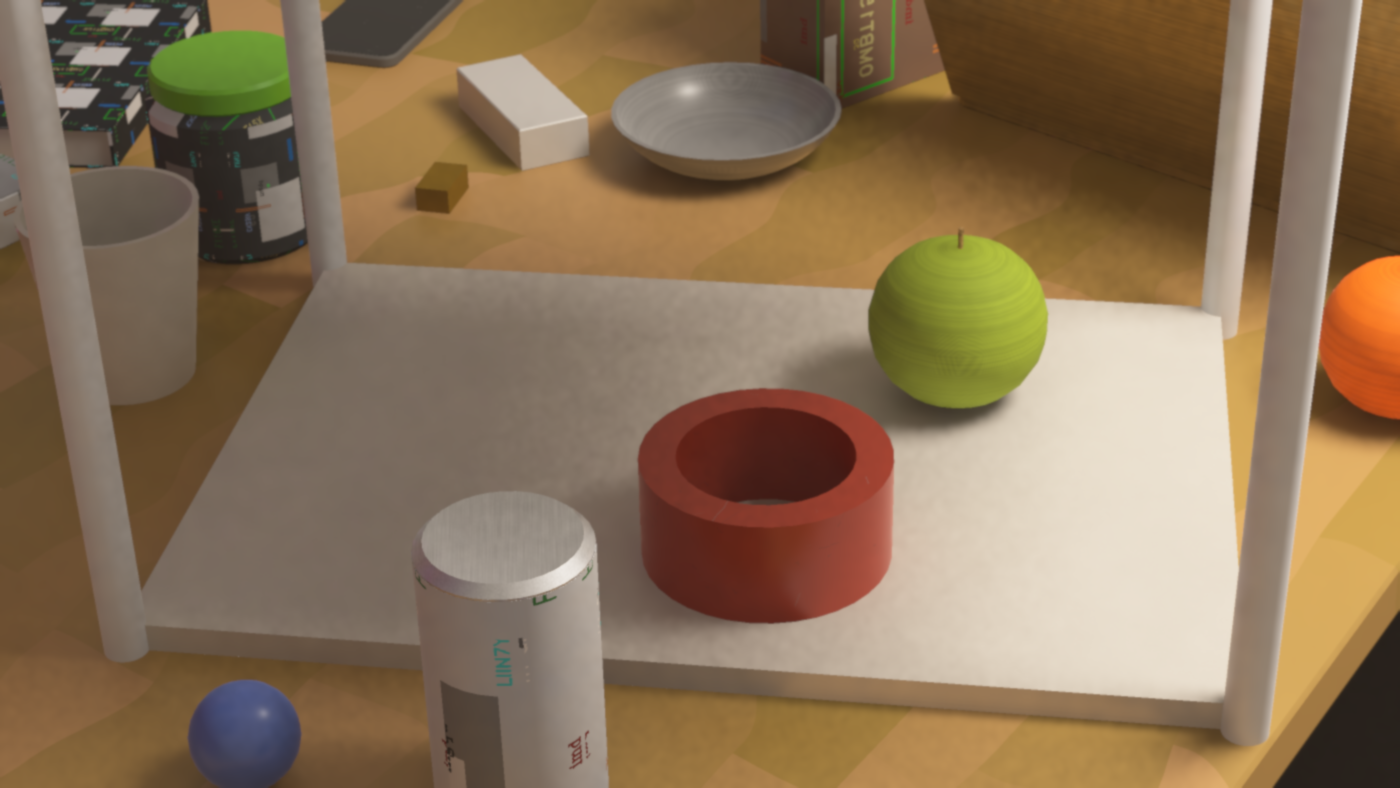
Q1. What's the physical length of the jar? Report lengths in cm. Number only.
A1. 12

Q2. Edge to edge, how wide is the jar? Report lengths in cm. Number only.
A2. 8

